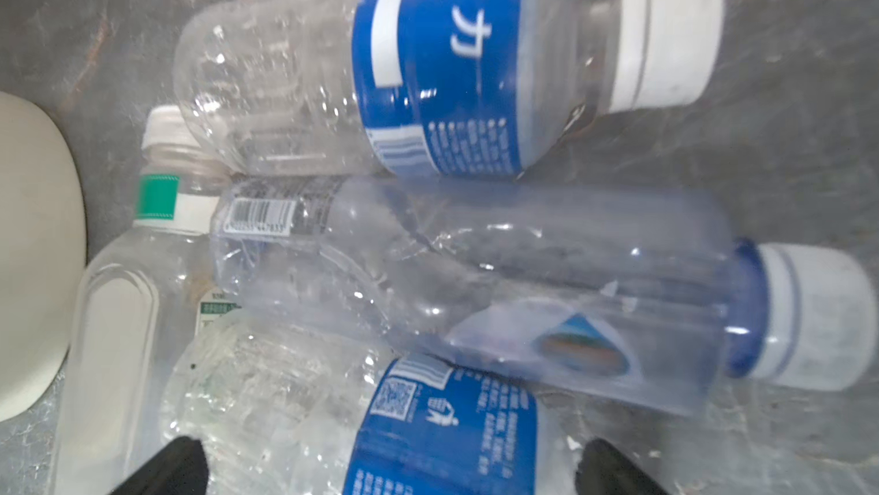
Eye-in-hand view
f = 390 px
Operator: If the white cap at x=671, y=8 were knocked directly away from the blue label at x=440, y=475, would it slide toward the left or right edge of the picture?
Robot: right
Operator: If the robot exchanged the positions of the white cap at x=671, y=8 and the blue-labelled bottle at x=429, y=63, would the blue-labelled bottle at x=429, y=63 appear on the right or left of the white cap at x=671, y=8?
Robot: right
Operator: Zoomed in at the top of this image and scrolling down, which of the white cap at x=671, y=8 or the blue label at x=440, y=475 comes into view first?
Robot: the white cap
